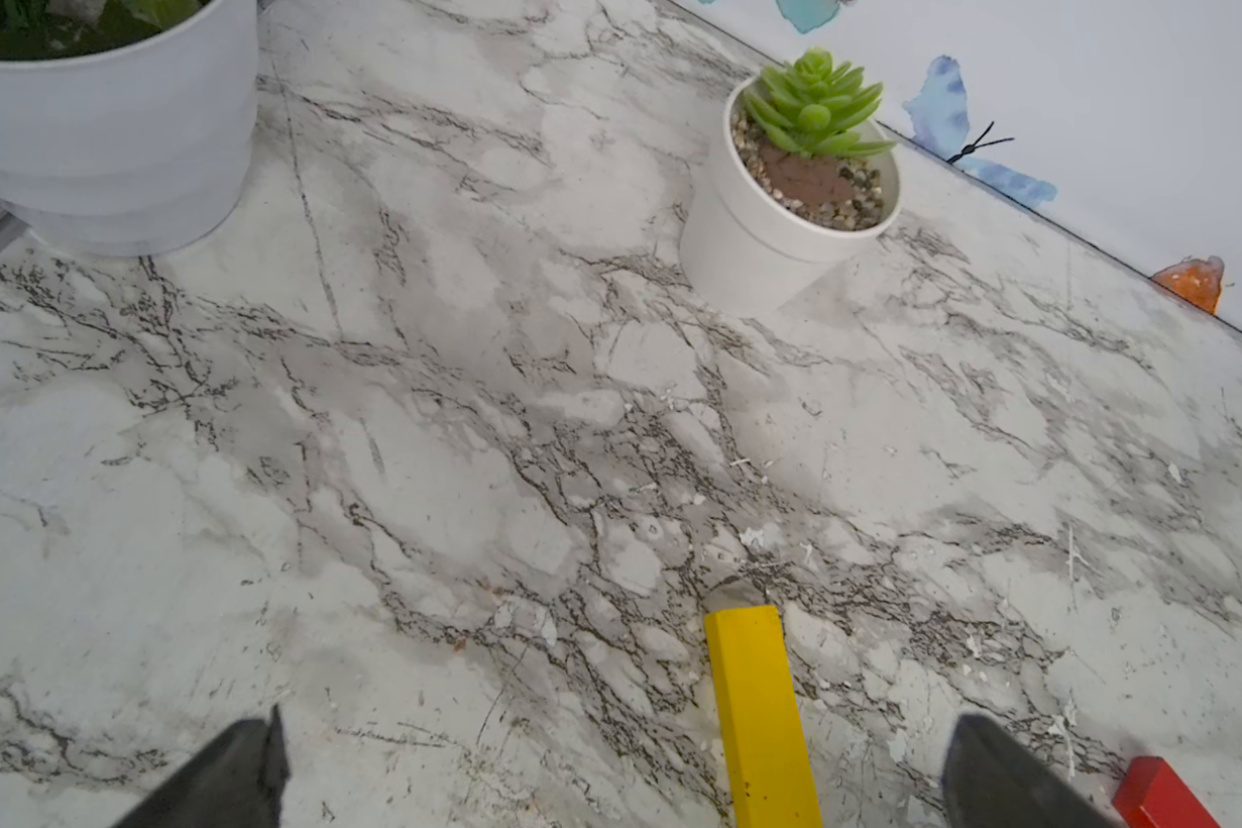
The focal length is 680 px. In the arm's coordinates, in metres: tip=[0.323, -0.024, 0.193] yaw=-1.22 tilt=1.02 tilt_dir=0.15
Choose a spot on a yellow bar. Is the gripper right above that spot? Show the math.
Yellow bar: at (775, 799)
Spot straight below the gripper: (447, 759)
Error right in the image ≈ 0.123 m
Error up in the image ≈ -0.012 m
Image right, in the arm's axes = (cos(yaw), sin(yaw)) = (cos(-1.22), sin(-1.22)) = (0.344, -0.939)
Image up, in the arm's axes = (-sin(yaw), cos(yaw)) = (0.939, 0.344)
Move = error right × image right + error up × image up = 0.123 × (0.344, -0.939) + (-0.012) × (0.939, 0.344) = (0.031, -0.120) m
Target = tip + move = (0.323, -0.024) + (0.031, -0.120) = (0.354, -0.144) m
Distance to move = √(0.031² + (-0.120)²) = 0.124 m
Lined up (within 0.02 m)? 0.124 ≥ 0.02, so no
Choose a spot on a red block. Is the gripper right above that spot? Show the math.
Red block: at (1171, 824)
Spot straight below the gripper: (447, 759)
Error right in the image ≈ 0.315 m
Error up in the image ≈ -0.025 m
Image right, in the arm's axes = (cos(yaw), sin(yaw)) = (cos(-1.22), sin(-1.22)) = (0.344, -0.939)
Image up, in the arm's axes = (-sin(yaw), cos(yaw)) = (0.939, 0.344)
Move = error right × image right + error up × image up = 0.315 × (0.344, -0.939) + (-0.025) × (0.939, 0.344) = (0.085, -0.304) m
Target = tip + move = (0.323, -0.024) + (0.085, -0.304) = (0.408, -0.328) m
Distance to move = √(0.085² + (-0.304)²) = 0.316 m
Lined up (within 0.02 m)? 0.316 ≥ 0.02, so no
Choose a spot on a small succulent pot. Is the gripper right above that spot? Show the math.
Small succulent pot: at (788, 214)
Spot straight below the gripper: (447, 759)
Error right in the image ≈ 0.113 m
Error up in the image ≈ 0.189 m
Image right, in the arm's axes = (cos(yaw), sin(yaw)) = (cos(-1.22), sin(-1.22)) = (0.344, -0.939)
Image up, in the arm's axes = (-sin(yaw), cos(yaw)) = (0.939, 0.344)
Move = error right × image right + error up × image up = 0.113 × (0.344, -0.939) + 0.189 × (0.939, 0.344) = (0.216, -0.041) m
Target = tip + move = (0.323, -0.024) + (0.216, -0.041) = (0.539, -0.065) m
Distance to move = √(0.216² + (-0.041)²) = 0.220 m
Lined up (within 0.02 m)? 0.220 ≥ 0.02, so no
